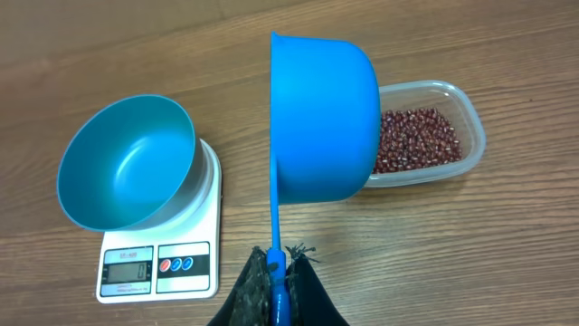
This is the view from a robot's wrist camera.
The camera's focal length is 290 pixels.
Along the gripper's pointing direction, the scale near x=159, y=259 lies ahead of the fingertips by 20.3cm.
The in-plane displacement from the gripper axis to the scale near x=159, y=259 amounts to 15.7cm left and 18.6cm down.
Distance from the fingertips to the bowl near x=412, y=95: 31.8cm.
